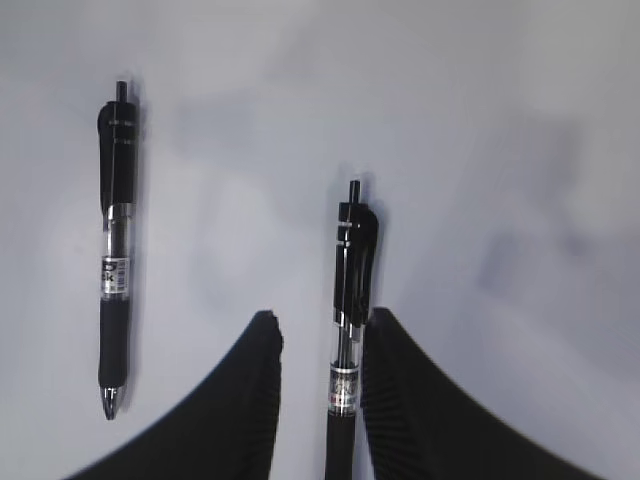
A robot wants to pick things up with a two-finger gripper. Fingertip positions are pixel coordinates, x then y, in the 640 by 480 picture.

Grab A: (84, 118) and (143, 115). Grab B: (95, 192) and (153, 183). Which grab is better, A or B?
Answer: B

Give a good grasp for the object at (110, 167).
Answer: [[89, 251], [157, 256]]

